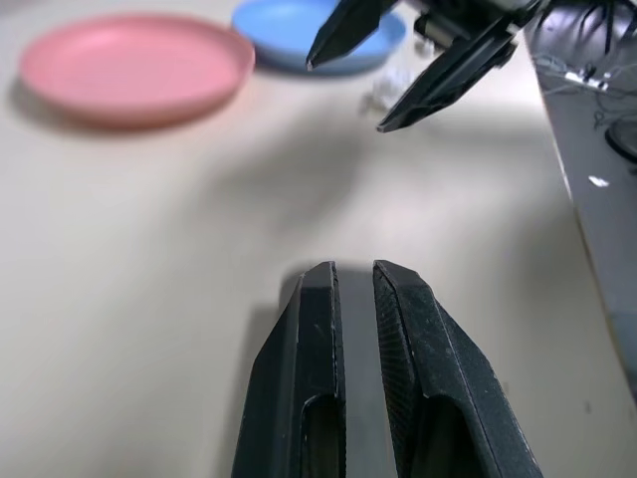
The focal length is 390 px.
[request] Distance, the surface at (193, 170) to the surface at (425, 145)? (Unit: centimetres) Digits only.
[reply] 18.2
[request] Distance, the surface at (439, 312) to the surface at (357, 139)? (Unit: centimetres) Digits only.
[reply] 26.0
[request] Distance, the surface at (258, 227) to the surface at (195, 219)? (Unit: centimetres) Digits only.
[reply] 4.0
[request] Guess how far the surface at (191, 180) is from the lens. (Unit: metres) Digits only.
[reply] 0.269
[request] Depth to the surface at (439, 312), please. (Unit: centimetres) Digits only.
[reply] 7.3
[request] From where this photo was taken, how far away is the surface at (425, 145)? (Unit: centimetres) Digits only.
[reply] 31.7
